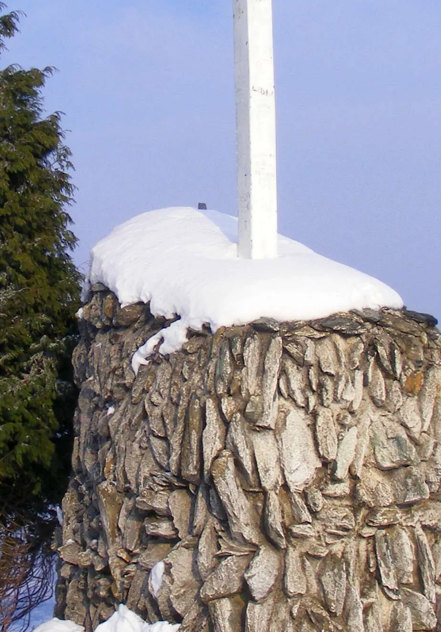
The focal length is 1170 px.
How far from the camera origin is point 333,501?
23.7ft

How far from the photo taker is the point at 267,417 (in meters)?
7.20

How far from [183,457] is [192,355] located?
2.18 ft

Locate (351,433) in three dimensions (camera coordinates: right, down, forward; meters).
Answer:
(0.81, 0.72, 7.27)

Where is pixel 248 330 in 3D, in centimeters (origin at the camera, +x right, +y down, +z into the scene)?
(18, 9, 745)

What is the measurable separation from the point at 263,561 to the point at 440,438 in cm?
140

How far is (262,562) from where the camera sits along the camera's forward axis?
710 centimetres

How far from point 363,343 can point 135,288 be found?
1.81 m

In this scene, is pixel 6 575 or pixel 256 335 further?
pixel 6 575

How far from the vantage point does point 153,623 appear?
751 centimetres

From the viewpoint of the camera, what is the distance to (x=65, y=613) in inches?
332

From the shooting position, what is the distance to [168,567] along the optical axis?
745 cm

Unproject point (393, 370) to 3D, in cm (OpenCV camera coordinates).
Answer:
(110, 35, 744)

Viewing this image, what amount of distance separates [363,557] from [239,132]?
3.12 metres

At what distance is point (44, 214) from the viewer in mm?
9501

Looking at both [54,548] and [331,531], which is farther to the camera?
[54,548]

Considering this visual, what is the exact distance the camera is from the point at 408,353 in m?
7.52

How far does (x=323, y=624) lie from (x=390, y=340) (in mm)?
1783

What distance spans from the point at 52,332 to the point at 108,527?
211cm

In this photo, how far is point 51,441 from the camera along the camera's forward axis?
9.12 m

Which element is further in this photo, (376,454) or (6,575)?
(6,575)
